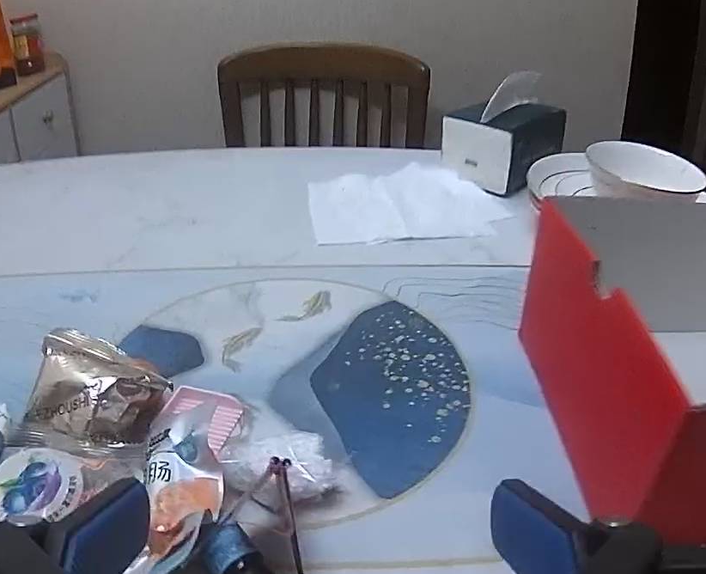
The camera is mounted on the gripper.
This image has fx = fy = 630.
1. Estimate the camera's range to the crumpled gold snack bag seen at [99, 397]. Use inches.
12.4 inches
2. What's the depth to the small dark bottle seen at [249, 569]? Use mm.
259 millimetres
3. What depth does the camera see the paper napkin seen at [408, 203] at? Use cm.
64.2 centimetres
